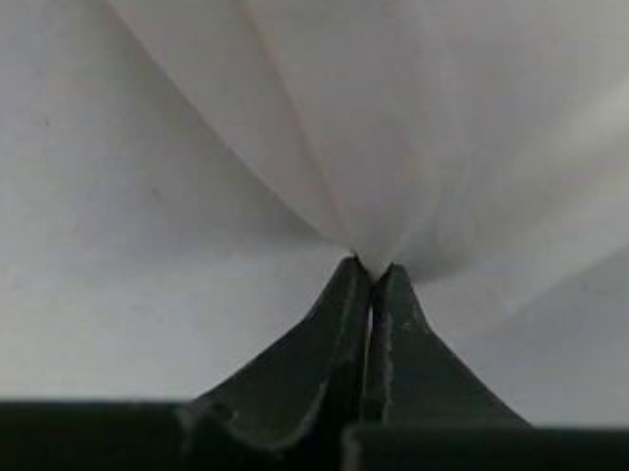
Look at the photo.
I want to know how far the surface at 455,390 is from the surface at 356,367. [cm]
1.6 cm

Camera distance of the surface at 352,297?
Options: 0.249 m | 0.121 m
0.121 m

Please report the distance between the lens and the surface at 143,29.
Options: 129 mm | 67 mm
129 mm

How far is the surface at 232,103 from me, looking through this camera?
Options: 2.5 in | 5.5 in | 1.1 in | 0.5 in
5.5 in

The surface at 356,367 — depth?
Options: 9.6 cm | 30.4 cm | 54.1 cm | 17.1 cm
9.6 cm

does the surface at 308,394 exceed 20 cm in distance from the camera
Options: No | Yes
No

